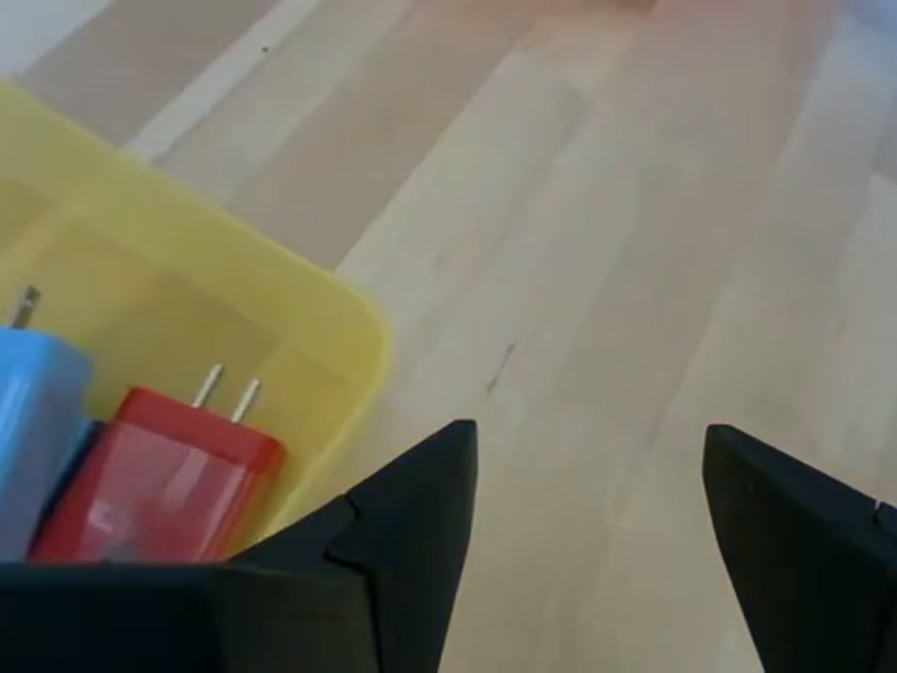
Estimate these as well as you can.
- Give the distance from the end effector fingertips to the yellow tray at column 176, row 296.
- 17.6 centimetres
